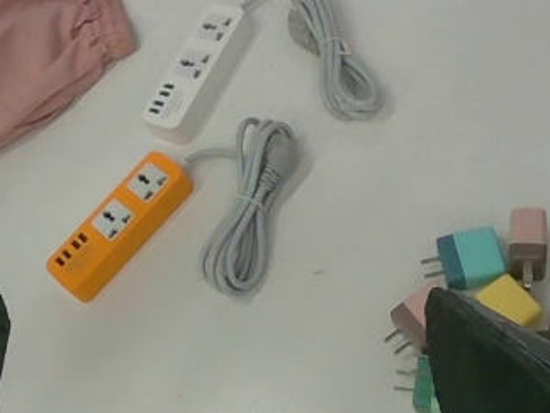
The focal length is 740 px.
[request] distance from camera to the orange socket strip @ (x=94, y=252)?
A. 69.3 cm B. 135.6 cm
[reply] A.
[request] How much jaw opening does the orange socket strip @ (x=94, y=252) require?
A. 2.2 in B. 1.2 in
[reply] A.
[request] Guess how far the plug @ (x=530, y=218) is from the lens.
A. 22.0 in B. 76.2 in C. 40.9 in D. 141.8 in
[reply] A.
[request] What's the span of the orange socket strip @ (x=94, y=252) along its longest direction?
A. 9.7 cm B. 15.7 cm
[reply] B.
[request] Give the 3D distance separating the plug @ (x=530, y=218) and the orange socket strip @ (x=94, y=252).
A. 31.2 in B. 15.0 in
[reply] B.
